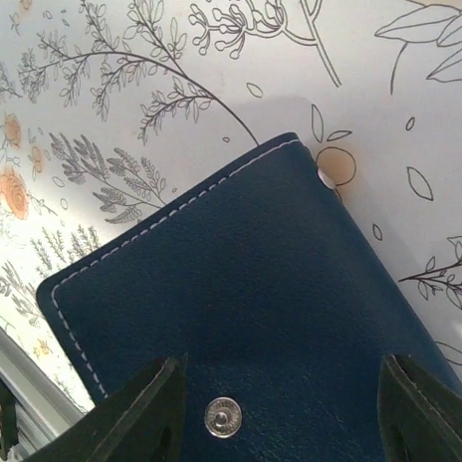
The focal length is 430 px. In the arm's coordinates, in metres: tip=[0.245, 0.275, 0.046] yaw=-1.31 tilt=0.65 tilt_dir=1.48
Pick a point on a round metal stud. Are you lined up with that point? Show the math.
Round metal stud: pixel (224, 416)
Spot straight below the gripper: (310, 359)
Gap right in the image ≈ -0.016 m
Gap up in the image ≈ -0.014 m
Image right, in the arm's axes = (cos(yaw), sin(yaw)) = (cos(-1.31), sin(-1.31)) = (0.258, -0.966)
Image up, in the arm's axes = (-sin(yaw), cos(yaw)) = (0.966, 0.258)
Move = gap right × image right + gap up × image up = -0.016 × (0.258, -0.966) + (-0.014) × (0.966, 0.258) = (-0.018, 0.012) m
New position = tip + move = (0.245, 0.275) + (-0.018, 0.012) = (0.227, 0.287) m
Length of the move = √((-0.018)² + 0.012²) = 0.022 m
Lined up (within 0.02 m)? 0.022 ≥ 0.02, so no
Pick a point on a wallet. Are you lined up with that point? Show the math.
Wallet: pixel (242, 285)
Spot straight below the gripper: (310, 359)
Gap right in the image ≈ -0.018 m
Gap up in the image ≈ 0.016 m
Image right, in the arm's axes = (cos(yaw), sin(yaw)) = (cos(-1.31), sin(-1.31)) = (0.258, -0.966)
Image up, in the arm's axes = (-sin(yaw), cos(yaw)) = (0.966, 0.258)
Move = gap right × image right + gap up × image up = -0.018 × (0.258, -0.966) + 0.016 × (0.966, 0.258) = (0.011, 0.022) m
New position = tip + move = (0.245, 0.275) + (0.011, 0.022) = (0.256, 0.297) m
Length of the move = √(0.011² + 0.022²) = 0.025 m
Lined up (within 0.02 m)? 0.025 ≥ 0.02, so no
